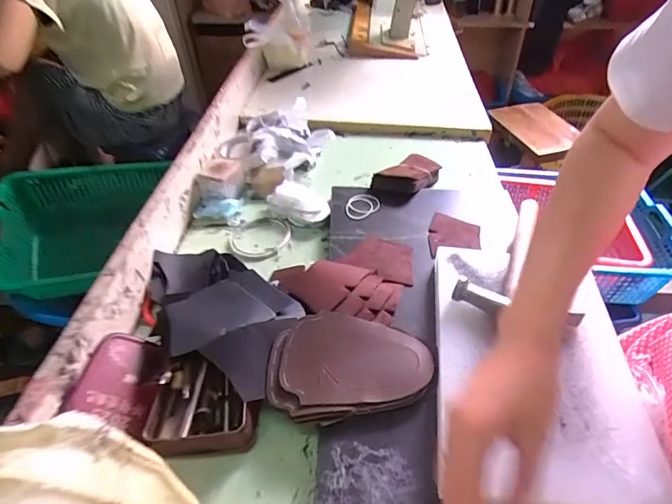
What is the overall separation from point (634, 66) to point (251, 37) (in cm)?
85.3

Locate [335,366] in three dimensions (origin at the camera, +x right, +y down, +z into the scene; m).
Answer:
(0.001, 0.119, 0.441)

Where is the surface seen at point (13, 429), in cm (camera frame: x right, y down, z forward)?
(-16.3, 9.0, 23.1)

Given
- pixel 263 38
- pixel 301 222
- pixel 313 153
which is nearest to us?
pixel 301 222

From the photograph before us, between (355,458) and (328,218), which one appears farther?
(328,218)

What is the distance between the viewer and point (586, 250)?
1.067 ft

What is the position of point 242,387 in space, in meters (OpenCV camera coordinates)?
(-0.090, 0.133, 0.425)

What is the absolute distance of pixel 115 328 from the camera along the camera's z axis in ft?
1.593

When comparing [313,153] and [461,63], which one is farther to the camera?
[461,63]

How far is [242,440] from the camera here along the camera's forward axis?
39.9 cm

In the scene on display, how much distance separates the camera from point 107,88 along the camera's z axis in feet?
3.875

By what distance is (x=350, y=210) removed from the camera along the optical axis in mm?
661

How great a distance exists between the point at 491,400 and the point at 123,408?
34.8 centimetres

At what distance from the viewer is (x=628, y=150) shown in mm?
340

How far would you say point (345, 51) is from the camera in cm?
123.3

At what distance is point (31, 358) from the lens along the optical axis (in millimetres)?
1485

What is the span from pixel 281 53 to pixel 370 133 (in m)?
0.345

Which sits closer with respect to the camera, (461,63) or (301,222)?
(301,222)

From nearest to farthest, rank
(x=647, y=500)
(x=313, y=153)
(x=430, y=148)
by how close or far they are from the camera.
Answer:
(x=647, y=500) → (x=313, y=153) → (x=430, y=148)

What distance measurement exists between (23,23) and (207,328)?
37.60 inches

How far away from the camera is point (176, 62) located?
1.360 metres

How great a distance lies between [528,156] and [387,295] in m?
1.356

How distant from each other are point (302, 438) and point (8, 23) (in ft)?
3.639
